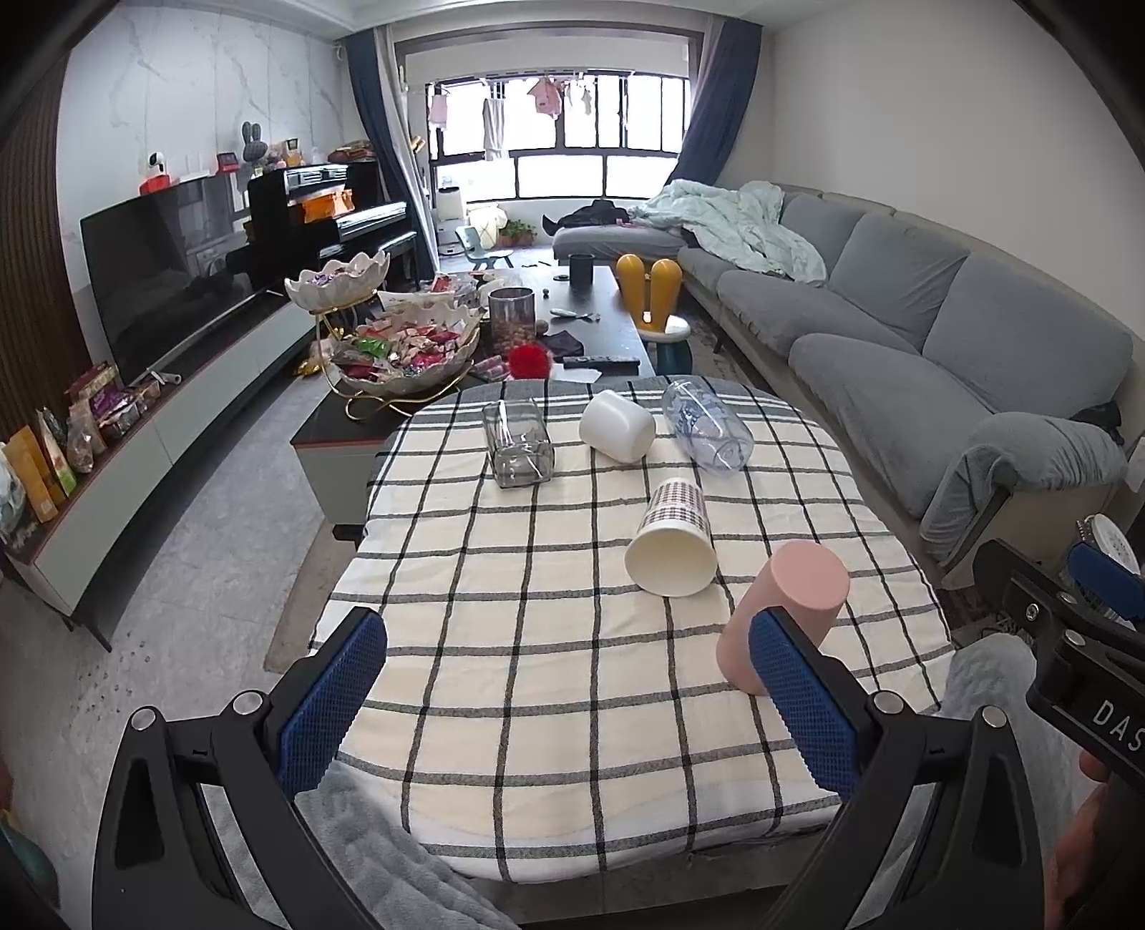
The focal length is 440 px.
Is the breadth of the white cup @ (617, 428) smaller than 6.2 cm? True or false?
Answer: False.
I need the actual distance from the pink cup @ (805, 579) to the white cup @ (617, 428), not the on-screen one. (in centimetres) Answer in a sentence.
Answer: It's about 27.2 cm.
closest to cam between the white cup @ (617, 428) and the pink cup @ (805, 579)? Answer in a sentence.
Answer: I'd say the pink cup.
